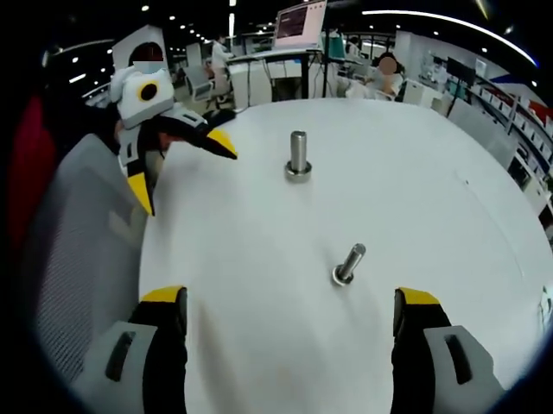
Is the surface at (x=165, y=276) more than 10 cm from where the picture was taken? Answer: yep
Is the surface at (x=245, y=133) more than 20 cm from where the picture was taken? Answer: yep
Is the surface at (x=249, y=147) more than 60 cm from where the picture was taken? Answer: nope
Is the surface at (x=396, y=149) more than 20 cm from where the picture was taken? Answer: yep
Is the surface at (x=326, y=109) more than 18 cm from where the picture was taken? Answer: yep
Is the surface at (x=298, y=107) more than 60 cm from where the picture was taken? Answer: nope
